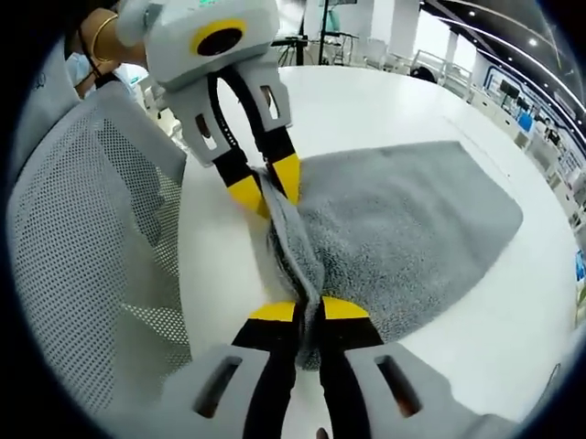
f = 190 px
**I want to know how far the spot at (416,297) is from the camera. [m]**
About 0.117 meters from the camera.

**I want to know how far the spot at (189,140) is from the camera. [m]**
About 0.112 meters from the camera.

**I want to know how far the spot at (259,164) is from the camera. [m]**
About 0.204 meters from the camera.

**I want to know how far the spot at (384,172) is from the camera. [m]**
About 0.187 meters from the camera.

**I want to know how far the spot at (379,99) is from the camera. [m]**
About 0.353 meters from the camera.

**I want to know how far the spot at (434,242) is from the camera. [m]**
About 0.144 meters from the camera.

